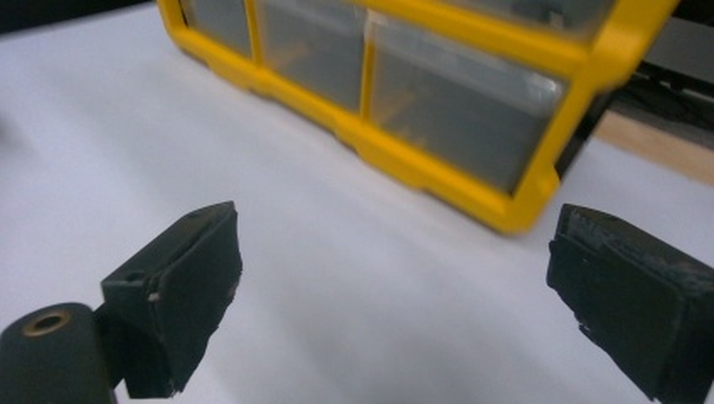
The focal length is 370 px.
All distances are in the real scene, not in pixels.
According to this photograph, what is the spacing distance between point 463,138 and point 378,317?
0.117 metres

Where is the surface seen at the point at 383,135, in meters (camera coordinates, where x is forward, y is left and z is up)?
(0.263, -0.019, 0.047)

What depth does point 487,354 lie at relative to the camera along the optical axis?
0.185 metres

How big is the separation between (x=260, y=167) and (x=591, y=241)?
0.232 metres

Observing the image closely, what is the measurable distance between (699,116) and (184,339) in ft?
5.352

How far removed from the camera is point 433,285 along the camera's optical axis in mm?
211

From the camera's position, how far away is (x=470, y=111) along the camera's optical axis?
20.8cm

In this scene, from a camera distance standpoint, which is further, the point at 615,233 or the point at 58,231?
the point at 58,231

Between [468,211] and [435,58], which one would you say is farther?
[468,211]

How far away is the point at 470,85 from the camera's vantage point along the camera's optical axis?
18.9cm

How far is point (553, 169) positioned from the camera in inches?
7.55

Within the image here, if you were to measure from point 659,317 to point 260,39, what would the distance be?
12.49 inches

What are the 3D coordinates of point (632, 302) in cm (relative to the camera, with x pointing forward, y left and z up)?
(6.8, -5.2, -1.9)

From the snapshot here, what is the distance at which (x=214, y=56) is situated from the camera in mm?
341

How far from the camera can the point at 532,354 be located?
18.6 cm

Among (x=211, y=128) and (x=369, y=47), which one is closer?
(x=369, y=47)

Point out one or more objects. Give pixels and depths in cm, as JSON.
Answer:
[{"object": "bottom drawers", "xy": [458, 105], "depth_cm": 21.1}]

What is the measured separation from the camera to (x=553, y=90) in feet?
0.549
